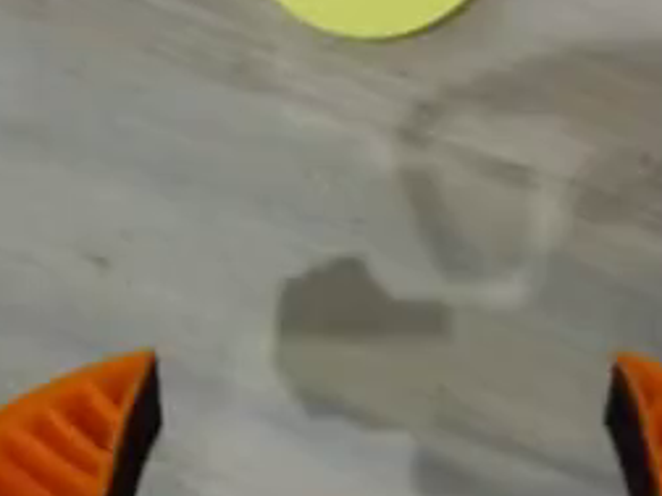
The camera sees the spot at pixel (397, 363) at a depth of 34.1cm.
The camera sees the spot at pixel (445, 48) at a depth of 32.3cm.
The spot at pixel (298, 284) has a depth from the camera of 34.2cm.
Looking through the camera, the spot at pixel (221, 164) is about 34.1cm away.
